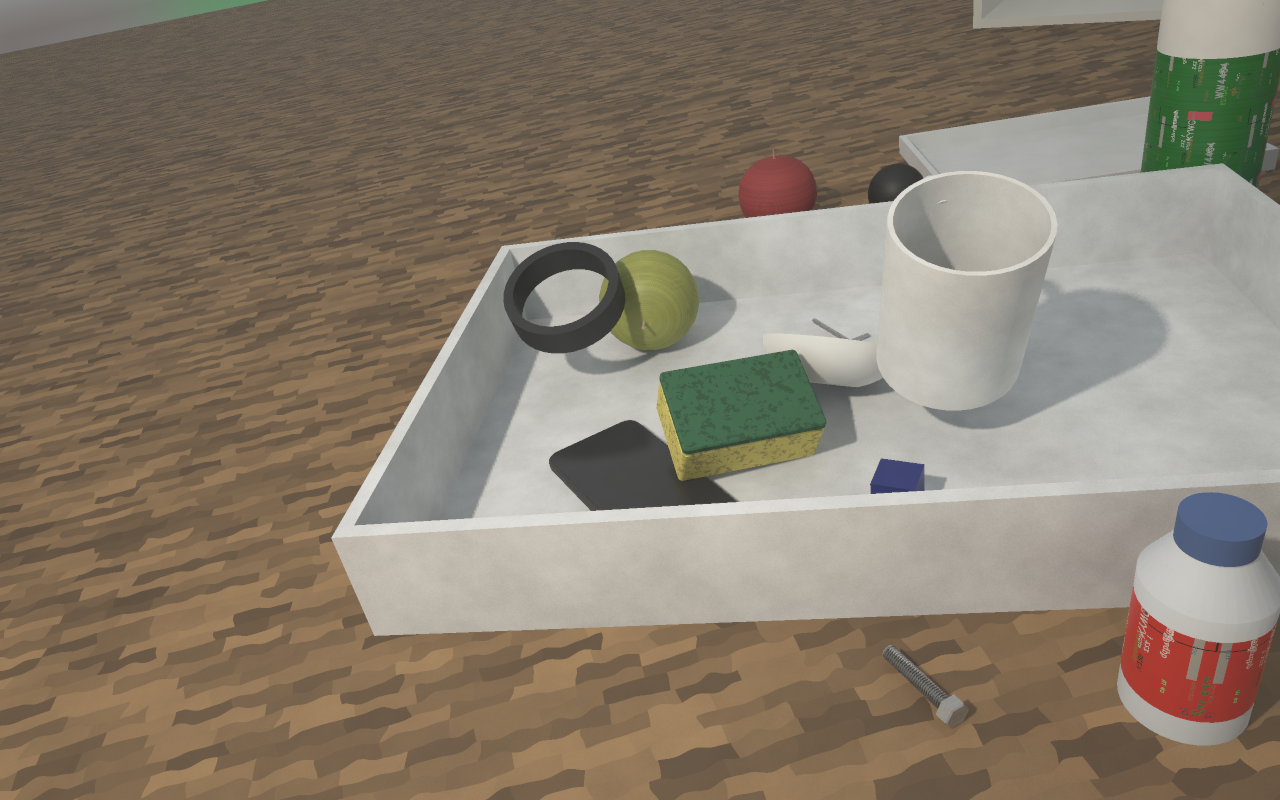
Prompt: What's the camera depth reading for the bolt located at x=944, y=703? Measure in millimeters. Digits only.
Response: 414

Prompt: Quick one: depth of the mug located at x=957, y=313? Measure in millimeters. Digits only.
Response: 500

Prompt: For this image, determine the depth of the sponge located at x=739, y=414. Measure in millimeters. Digits only.
Response: 573

Prompt: Pick the farther one: the spot at pixel x=341, y=637 or the spot at pixel x=447, y=786.
Response: spot at pixel x=341, y=637

Prompt: Of the spot at pixel x=479, y=355 and the spot at pixel x=725, y=498, which one is farther from the camera?
Response: spot at pixel x=479, y=355

Prompt: Distance of the spot at pixel x=688, y=391 from the lens? Measure in millimeters. Digits only.
Response: 582

Prompt: I want to know how far the spot at pixel x=904, y=415 is from the camera. Measure in millimeters. Digits only.
Response: 626

Prompt: What depth does the camera see the spot at pixel x=337, y=477 at? Measure in millimeters. Digits only.
Response: 681

